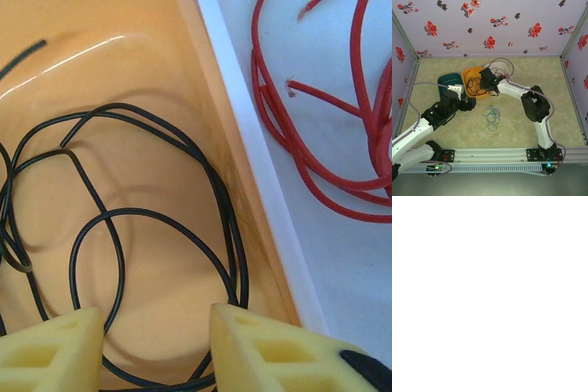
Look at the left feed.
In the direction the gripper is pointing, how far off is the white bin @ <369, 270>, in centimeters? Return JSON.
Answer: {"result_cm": 3.6}
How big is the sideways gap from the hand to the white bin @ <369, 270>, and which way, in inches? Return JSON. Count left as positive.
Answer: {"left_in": -3.5}
